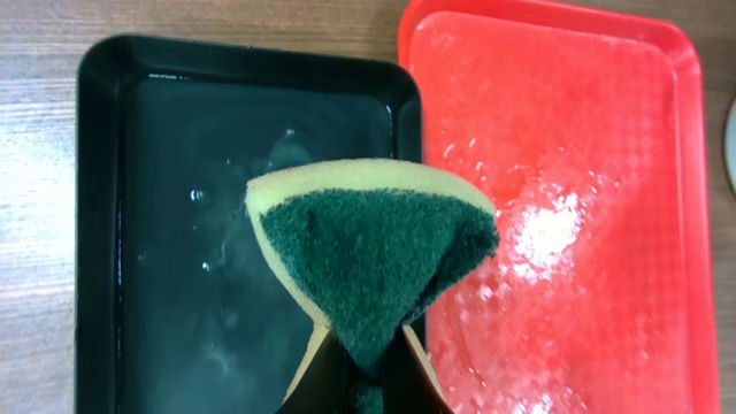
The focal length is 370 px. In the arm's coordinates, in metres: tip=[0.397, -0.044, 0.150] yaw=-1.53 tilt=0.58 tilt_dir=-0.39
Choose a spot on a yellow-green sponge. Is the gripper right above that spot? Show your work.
Yellow-green sponge: at (374, 247)
Spot straight below the gripper: (364, 339)
Error right in the picture ~ -0.003 m
Error up in the picture ~ 0.024 m
Picture right, in the arm's axes = (cos(yaw), sin(yaw)) = (cos(-1.53), sin(-1.53)) = (0.041, -0.999)
Picture up, in the arm's axes = (-sin(yaw), cos(yaw)) = (0.999, 0.041)
Move = error right * picture right + error up * picture up = -0.003 * (0.041, -0.999) + 0.024 * (0.999, 0.041) = (0.024, 0.004) m
Target = tip + move = (0.397, -0.044) + (0.024, 0.004) = (0.421, -0.040) m
Distance to move = sqrt(0.024**2 + 0.004**2) = 0.024 m
Lined up (within 0.02 m)? 0.024 >= 0.02, so no
